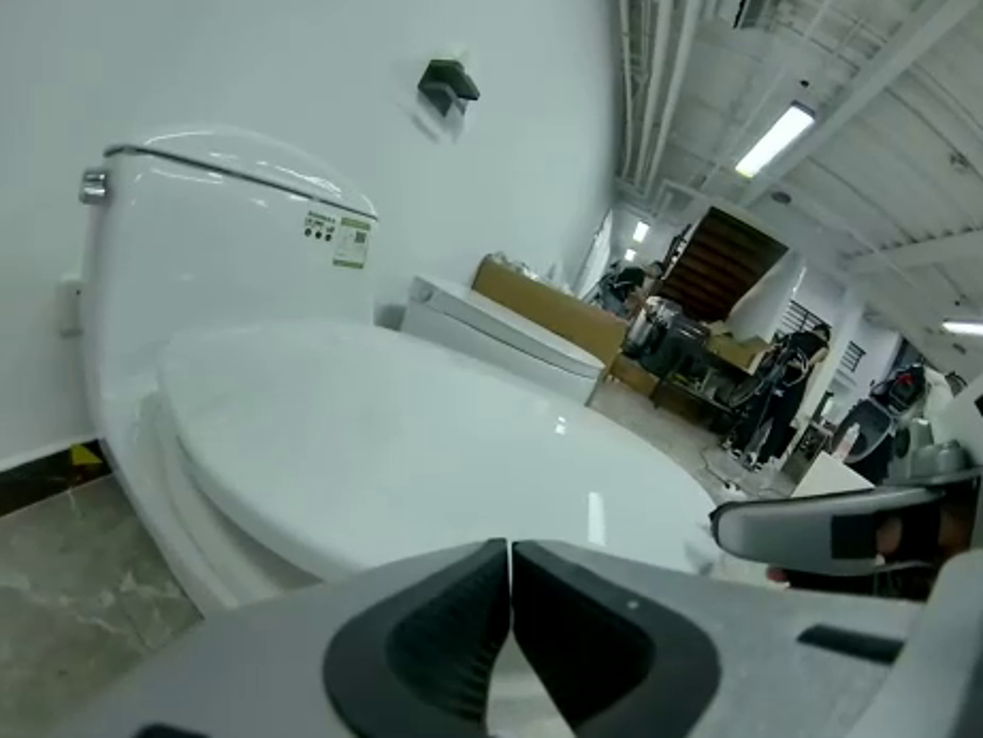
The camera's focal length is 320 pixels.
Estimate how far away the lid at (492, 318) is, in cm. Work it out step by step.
Physical size ≈ 63.4 cm
Endpoints: (415, 282), (600, 369)
Size in pixels = √((600 - 415)² + (369 - 282)²) = 204 px
Distance from the camera = focal length · physical size / size in pixels = 320 · 63.4 / 204 = 99.5 cm
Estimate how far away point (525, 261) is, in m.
2.251
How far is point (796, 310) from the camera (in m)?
3.781
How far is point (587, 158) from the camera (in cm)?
234.8
